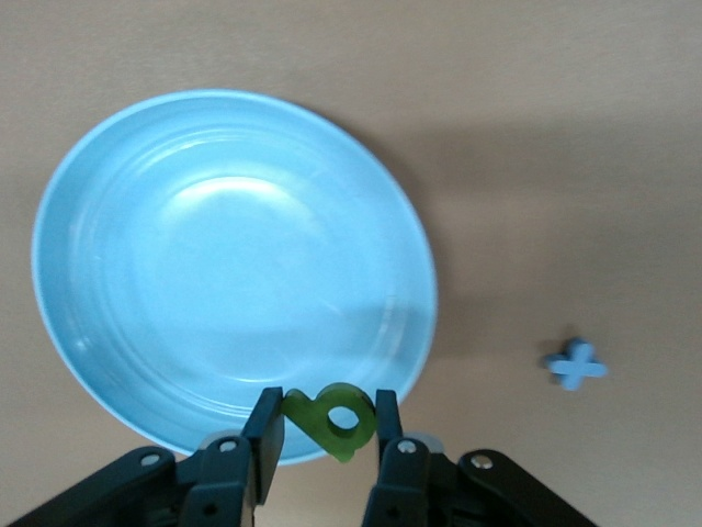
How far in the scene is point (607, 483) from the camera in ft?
0.88

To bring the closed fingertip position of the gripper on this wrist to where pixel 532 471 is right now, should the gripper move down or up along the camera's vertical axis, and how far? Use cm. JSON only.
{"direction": "down", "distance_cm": 6.6}

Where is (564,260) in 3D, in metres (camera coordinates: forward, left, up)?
(0.221, -0.110, 0.004)

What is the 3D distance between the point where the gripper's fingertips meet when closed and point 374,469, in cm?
12.8

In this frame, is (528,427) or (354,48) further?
(528,427)

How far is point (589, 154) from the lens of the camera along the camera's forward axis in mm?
204

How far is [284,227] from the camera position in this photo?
218 mm

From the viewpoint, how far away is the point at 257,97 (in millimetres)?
175

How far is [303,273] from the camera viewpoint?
0.23 meters

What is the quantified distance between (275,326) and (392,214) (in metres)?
0.09

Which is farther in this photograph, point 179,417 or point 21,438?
point 21,438

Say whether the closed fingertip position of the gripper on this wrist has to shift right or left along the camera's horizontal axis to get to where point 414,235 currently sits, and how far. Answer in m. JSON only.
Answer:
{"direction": "right", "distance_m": 0.038}

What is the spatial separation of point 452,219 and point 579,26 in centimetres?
10.1

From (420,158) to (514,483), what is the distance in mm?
150

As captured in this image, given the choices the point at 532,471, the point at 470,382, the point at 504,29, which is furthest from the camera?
the point at 532,471

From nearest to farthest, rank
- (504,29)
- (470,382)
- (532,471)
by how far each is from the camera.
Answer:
(504,29) → (470,382) → (532,471)

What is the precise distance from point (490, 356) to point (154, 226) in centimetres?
19.6

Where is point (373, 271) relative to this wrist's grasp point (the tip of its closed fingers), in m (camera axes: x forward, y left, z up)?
(0.059, -0.020, 0.060)

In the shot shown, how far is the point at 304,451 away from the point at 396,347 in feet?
0.26

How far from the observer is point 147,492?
0.10 metres

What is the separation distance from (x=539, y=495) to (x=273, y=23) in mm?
205

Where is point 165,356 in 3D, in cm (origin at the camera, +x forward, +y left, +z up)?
(24.4, 10.9, -5.1)

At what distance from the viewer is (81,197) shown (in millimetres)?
206

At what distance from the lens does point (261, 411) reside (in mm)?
141

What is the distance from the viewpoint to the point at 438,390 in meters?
0.25

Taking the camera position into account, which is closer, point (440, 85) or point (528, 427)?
point (440, 85)

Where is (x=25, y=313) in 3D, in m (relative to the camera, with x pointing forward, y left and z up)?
(0.245, 0.191, -0.026)
